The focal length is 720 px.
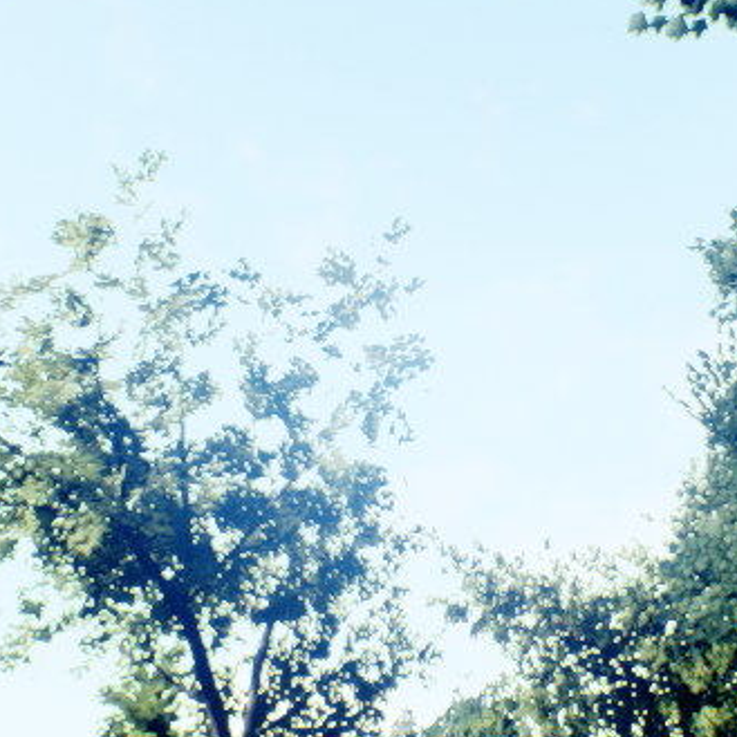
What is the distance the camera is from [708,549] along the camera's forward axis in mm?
26908

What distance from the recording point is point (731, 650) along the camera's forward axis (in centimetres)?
3644

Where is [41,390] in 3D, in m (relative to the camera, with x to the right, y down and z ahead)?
(-8.26, 0.54, 19.53)

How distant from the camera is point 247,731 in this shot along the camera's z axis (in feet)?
67.3

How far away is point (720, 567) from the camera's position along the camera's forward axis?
23.7 meters

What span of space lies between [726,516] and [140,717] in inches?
989

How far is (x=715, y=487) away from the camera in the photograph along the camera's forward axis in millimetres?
26938

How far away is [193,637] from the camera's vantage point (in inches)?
820

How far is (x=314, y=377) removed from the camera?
63.7ft

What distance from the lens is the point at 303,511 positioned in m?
18.0

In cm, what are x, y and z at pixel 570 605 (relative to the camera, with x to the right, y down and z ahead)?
(1304, 1510, 4499)

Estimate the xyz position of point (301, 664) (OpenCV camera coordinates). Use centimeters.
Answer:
(-183, 863, 2162)

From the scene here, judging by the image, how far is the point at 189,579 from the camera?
19073 mm
